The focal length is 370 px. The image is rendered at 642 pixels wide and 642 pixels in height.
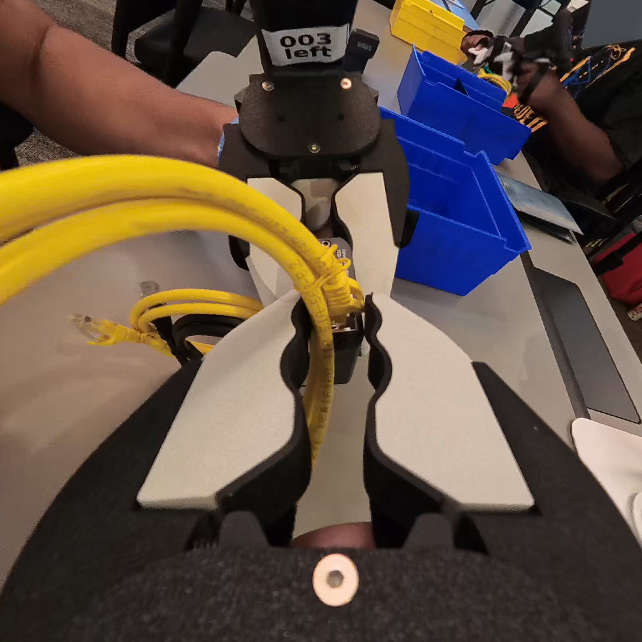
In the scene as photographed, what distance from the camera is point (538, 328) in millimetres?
491

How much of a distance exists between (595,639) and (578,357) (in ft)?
1.778

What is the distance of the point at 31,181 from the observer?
5.1 cm

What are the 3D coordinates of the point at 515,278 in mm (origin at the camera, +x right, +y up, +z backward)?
(299, 65, -547)

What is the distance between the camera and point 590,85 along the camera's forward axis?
0.974m

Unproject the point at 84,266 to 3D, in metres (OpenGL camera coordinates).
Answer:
(-0.196, 0.045, -0.317)

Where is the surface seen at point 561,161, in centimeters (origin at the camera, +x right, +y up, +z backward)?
(72.7, 48.0, -107.3)

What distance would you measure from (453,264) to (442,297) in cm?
5.3

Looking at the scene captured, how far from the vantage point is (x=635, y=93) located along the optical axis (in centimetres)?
90.9

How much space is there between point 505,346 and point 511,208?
169 mm

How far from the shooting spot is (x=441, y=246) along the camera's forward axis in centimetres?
39.7

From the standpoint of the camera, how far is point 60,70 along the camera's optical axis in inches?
12.86

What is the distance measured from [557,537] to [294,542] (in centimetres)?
22.5

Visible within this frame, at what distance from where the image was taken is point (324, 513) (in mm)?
263

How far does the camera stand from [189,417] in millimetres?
78

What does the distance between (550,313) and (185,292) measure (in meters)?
0.524

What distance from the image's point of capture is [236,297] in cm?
17.9
